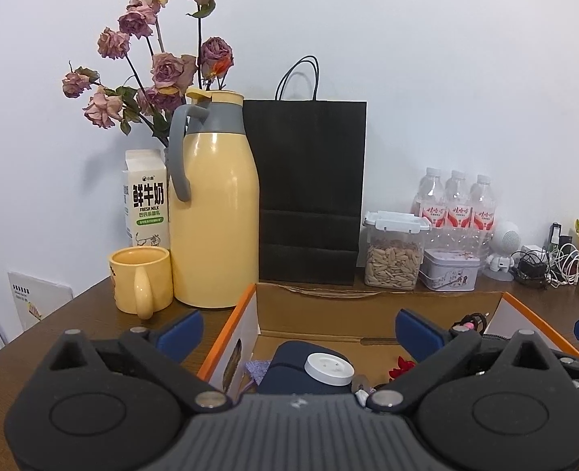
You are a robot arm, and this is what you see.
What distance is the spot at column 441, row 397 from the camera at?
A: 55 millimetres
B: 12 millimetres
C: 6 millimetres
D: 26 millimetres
A
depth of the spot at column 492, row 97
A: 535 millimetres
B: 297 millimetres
A
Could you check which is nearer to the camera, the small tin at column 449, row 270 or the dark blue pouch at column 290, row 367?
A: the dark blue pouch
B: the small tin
A
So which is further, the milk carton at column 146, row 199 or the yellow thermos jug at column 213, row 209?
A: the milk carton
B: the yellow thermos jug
A
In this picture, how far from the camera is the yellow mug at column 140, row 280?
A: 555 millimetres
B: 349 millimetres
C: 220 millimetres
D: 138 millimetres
B
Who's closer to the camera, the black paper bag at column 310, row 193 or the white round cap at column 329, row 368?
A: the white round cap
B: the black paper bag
A
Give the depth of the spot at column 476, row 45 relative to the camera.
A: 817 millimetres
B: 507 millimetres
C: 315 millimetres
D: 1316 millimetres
B
